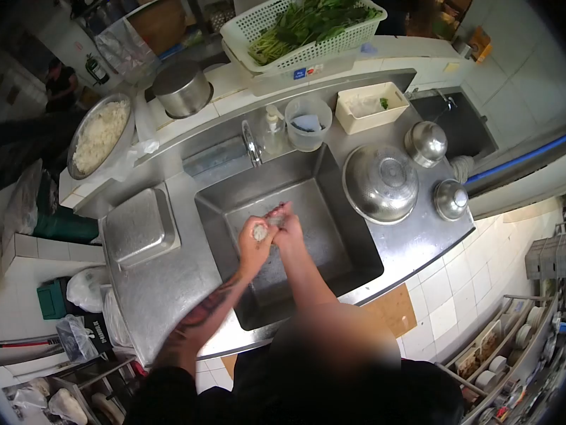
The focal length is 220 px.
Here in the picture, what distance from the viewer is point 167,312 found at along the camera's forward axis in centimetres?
61.6

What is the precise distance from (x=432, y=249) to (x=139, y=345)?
3.696ft

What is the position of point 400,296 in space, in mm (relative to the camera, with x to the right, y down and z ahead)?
(833, 582, 1300)

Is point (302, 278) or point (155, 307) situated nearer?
point (302, 278)

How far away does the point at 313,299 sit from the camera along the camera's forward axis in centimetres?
45.1

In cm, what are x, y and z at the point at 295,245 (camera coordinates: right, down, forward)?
(3.0, 7.6, 50.6)

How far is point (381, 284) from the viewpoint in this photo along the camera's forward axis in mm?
623

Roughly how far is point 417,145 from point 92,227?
164.0 cm

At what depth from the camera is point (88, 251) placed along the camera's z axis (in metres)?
1.05

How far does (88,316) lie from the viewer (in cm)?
87.6

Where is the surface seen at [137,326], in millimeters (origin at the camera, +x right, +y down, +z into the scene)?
(-541, 427, 598)

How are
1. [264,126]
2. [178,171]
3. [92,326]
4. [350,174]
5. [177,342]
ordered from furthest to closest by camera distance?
[92,326], [178,171], [350,174], [264,126], [177,342]

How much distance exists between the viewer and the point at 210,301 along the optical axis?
43.4 cm

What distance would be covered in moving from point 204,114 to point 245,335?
2.227 ft

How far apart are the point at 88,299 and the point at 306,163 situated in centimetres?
155.8

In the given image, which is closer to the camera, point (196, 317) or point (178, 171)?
point (196, 317)

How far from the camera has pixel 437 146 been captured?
1.969 feet

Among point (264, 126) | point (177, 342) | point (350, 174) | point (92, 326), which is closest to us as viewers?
point (177, 342)

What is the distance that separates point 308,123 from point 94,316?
1.68 metres

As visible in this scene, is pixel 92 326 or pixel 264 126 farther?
pixel 92 326

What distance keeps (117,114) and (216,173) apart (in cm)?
39.4

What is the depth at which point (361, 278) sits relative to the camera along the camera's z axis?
909 mm

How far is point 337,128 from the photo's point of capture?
736mm
